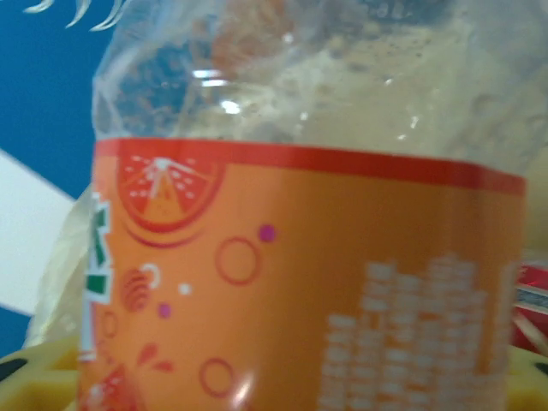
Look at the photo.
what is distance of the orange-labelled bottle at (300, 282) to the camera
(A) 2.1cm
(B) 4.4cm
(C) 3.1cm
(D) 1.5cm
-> (B)
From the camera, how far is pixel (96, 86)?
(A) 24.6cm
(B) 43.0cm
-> (A)
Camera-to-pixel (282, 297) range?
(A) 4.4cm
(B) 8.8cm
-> (A)
